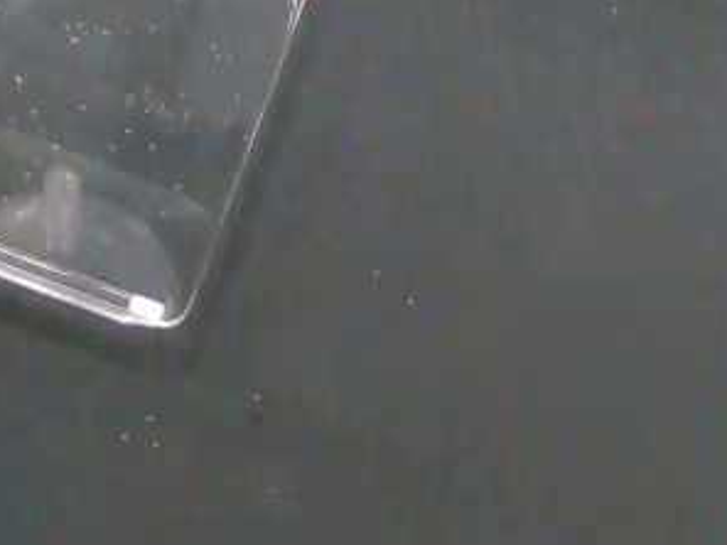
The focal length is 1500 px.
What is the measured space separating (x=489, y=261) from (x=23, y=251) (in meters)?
0.105

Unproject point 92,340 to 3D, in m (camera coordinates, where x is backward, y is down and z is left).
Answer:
(-0.323, 0.015, 0.058)

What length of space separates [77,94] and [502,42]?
0.100m

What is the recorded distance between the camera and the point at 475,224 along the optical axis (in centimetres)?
34.9

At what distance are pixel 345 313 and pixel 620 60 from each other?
3.72 inches

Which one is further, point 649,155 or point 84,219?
point 649,155

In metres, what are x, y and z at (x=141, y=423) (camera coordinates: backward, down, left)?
(-0.321, 0.032, 0.048)

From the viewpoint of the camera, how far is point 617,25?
36.9 cm

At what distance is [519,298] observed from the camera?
1.137 ft

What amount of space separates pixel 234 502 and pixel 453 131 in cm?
10.1

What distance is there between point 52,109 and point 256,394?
0.076 metres

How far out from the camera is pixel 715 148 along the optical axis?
367 millimetres

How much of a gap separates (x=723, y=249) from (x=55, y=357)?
0.521 ft

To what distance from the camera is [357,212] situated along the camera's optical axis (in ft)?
1.126

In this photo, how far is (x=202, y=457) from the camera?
322 millimetres

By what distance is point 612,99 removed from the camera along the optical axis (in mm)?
364

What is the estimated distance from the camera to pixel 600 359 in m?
0.347

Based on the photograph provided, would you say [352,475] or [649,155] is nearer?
[352,475]

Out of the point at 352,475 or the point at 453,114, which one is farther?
the point at 453,114

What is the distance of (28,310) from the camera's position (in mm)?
322

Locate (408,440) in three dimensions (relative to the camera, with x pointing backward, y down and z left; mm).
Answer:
(-332, 38, -10)
